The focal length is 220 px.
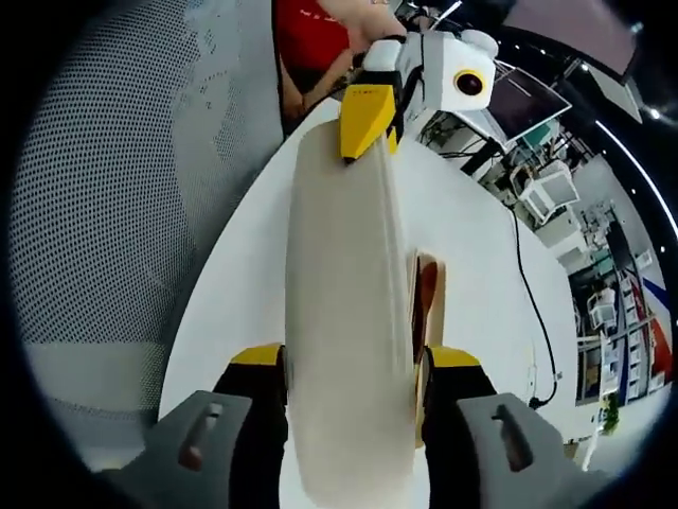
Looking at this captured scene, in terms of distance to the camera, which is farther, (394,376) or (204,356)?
(204,356)

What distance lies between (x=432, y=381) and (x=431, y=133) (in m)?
2.81

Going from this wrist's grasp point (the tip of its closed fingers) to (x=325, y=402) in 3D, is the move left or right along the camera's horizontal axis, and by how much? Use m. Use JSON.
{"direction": "left", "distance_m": 0.021}

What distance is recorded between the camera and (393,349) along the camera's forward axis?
0.260 ft

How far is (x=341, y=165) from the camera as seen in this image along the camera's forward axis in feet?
0.36

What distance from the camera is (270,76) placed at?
0.652ft

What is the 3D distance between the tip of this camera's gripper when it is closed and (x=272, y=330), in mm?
104

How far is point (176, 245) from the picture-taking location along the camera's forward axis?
16.9 cm

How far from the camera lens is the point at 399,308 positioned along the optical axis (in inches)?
3.33

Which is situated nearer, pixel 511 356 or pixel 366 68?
pixel 366 68

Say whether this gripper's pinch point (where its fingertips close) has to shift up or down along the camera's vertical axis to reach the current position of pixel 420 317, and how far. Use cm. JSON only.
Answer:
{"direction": "down", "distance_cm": 2.4}

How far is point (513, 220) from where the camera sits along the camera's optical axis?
20.98 inches

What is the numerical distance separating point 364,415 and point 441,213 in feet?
1.18

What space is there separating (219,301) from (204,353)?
0.171ft

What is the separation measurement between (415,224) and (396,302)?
0.26 meters

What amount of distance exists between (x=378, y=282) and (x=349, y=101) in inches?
3.80

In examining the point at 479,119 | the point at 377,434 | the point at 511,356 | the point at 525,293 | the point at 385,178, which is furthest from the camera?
the point at 479,119

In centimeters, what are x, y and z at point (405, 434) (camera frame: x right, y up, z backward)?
(2.2, -7.5, -6.5)

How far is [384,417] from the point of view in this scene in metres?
0.07

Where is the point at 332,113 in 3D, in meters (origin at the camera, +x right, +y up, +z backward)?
(-0.035, 0.269, -0.389)

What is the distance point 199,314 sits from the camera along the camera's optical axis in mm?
166

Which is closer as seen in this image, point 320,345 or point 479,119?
point 320,345

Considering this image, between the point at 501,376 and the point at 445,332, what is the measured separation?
16.7cm

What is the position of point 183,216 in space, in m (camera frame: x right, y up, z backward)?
(-0.159, 0.030, -0.171)

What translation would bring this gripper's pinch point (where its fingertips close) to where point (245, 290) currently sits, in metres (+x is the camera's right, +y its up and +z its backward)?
(-0.111, 0.016, -0.067)

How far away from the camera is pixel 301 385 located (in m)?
0.08

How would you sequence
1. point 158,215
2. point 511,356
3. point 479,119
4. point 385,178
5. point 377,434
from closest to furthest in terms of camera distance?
point 377,434
point 385,178
point 158,215
point 511,356
point 479,119
